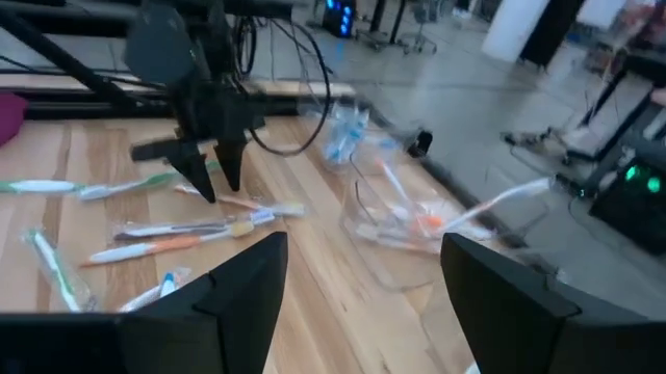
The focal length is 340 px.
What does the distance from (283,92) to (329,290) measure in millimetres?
519

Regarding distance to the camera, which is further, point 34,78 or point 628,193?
point 628,193

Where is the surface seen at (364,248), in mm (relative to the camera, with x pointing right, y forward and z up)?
(43, 461, -82)

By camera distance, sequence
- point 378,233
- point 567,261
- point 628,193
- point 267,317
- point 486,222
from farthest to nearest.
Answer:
1. point 628,193
2. point 567,261
3. point 486,222
4. point 378,233
5. point 267,317

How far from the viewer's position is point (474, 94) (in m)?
4.260

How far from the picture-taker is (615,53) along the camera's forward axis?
9.217 feet

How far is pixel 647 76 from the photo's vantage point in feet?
8.945

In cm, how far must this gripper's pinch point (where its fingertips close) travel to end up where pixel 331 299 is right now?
29.7

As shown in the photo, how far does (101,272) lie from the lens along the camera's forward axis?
34.6cm

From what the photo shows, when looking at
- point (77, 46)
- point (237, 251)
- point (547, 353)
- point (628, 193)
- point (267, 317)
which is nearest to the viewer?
point (547, 353)

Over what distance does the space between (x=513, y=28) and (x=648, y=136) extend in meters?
3.271

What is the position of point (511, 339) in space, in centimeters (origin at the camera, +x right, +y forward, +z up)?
(3.8, 7.1, -3.2)

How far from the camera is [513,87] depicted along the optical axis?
15.964ft

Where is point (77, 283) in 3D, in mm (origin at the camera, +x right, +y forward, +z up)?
(-253, 332, -94)

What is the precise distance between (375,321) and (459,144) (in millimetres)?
2893

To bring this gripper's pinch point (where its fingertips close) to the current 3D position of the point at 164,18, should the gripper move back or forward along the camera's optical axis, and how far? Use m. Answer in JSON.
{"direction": "forward", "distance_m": 0.212}

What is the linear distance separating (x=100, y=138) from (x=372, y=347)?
0.496 meters

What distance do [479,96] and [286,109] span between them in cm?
416.8

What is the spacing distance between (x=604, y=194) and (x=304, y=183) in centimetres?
283.3

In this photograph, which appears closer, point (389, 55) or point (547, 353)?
point (547, 353)

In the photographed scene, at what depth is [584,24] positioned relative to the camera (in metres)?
4.522

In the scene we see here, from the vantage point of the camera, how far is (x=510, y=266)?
0.079 meters

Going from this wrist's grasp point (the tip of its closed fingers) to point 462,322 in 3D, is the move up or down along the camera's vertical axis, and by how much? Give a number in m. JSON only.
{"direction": "down", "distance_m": 0.018}

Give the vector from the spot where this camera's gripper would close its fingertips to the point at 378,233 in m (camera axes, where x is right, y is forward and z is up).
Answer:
(0.053, 0.369, -0.045)

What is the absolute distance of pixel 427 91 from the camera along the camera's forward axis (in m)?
3.950

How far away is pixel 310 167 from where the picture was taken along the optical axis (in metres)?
0.590

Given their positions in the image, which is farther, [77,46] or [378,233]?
[77,46]
